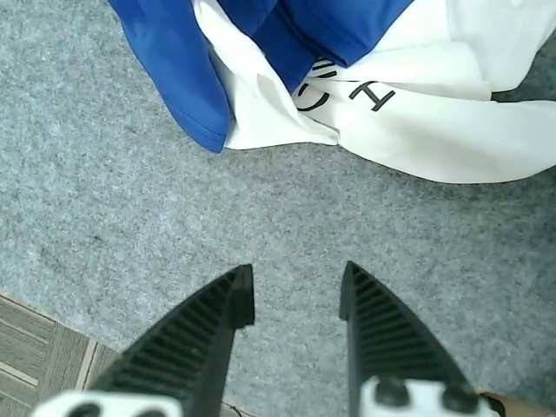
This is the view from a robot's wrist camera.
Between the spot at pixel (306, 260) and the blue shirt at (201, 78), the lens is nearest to the blue shirt at (201, 78).
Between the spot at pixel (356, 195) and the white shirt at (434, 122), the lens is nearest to the white shirt at (434, 122).
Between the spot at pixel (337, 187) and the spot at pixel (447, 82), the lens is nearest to the spot at pixel (447, 82).
